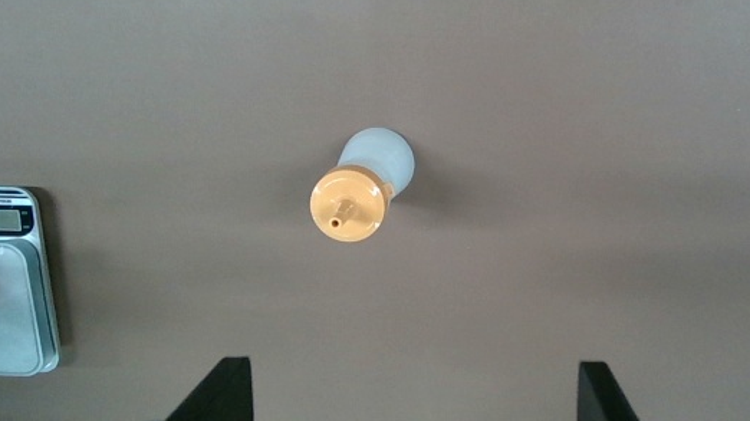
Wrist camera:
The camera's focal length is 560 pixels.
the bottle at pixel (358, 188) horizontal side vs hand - left
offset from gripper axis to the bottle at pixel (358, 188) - 2.2 in left and 0.8 in up
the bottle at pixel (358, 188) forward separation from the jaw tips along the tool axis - 9.0 in
